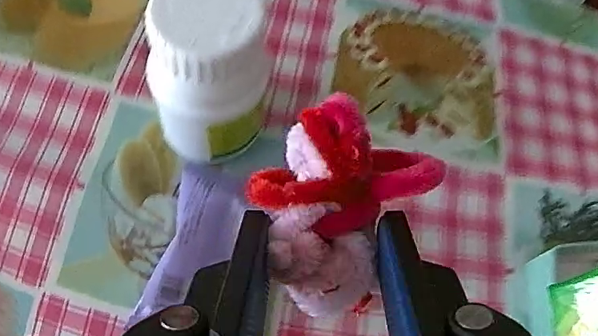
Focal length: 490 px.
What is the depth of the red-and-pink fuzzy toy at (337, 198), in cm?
12.2
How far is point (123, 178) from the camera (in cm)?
25.6
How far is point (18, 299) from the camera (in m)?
0.206
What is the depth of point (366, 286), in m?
0.119
